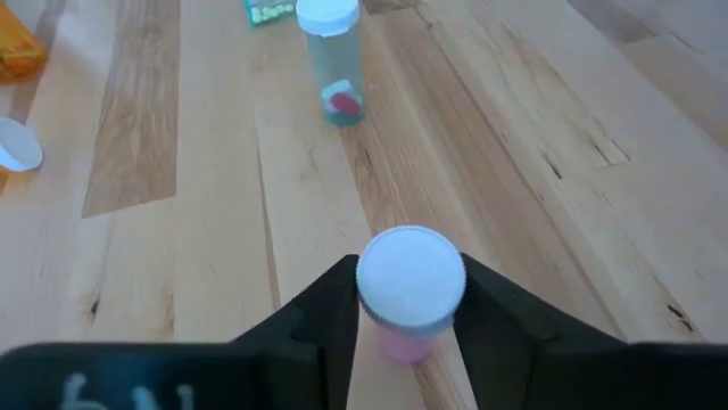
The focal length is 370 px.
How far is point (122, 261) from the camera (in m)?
0.17
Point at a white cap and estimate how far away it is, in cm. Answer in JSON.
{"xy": [327, 16], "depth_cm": 15.1}
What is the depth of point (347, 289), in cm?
8.1
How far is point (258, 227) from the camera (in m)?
0.17
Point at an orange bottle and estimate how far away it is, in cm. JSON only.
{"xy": [24, 55], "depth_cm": 23.8}
